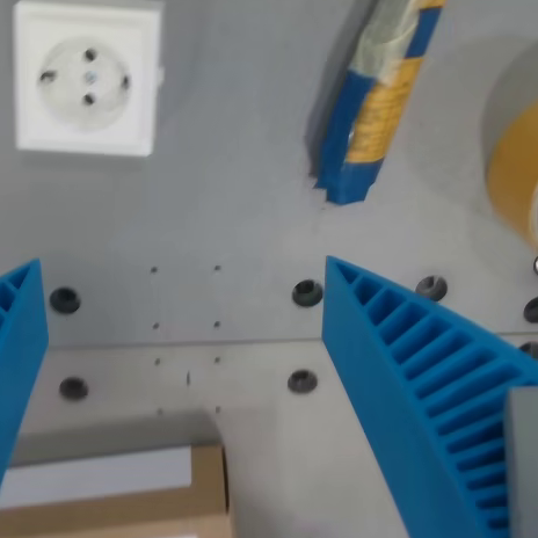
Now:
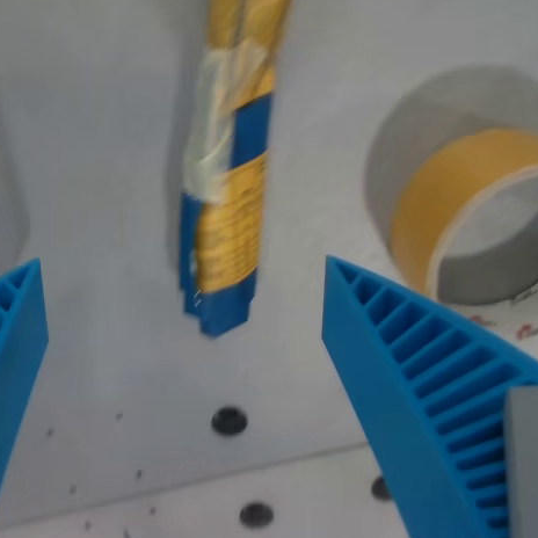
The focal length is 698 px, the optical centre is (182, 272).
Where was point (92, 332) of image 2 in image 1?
[220, 186]
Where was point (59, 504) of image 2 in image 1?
[140, 337]
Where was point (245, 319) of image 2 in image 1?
[363, 199]
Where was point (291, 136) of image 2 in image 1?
[442, 51]
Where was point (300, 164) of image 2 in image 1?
[441, 77]
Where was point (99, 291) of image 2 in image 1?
[238, 150]
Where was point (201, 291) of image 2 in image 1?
[347, 160]
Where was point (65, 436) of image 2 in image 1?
[166, 276]
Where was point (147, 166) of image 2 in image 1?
[317, 47]
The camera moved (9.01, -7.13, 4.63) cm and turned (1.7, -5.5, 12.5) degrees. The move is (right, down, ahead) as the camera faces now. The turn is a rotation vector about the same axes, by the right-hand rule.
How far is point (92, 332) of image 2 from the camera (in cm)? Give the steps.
Match in image 1: (220, 186)
Lens distortion: small
With the camera's turn undone = (220, 186) rotated by (-1.7, 5.5, -12.5) degrees = (270, 193)
Shift in x = 270 − 92 = 178 px
Pixels from centre = 270 − 182 = 88 px
Depth = (focal length × move right − pixels from centre × move ahead) / shift = (698 × 9.01 − 88 × 4.63) / 178 = (6288.98 − 407.44) / 178 = 5881.54 / 178 = 33.0 cm
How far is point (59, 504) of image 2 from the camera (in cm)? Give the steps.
Match in image 1: (140, 337)
Lens distortion: small
With the camera's turn undone = (140, 337) rotated by (-1.7, 5.5, -12.5) degrees = (224, 358)
Shift in x = 224 − 59 = 165 px
Pixels from centre = 224 − 182 = 42 px
Depth = (focal length × move right − pixels from centre × move ahead) / shift = (698 × 9.01 − 42 × 4.63) / 165 = (6288.98 − 194.46) / 165 = 6094.52 / 165 = 36.9 cm
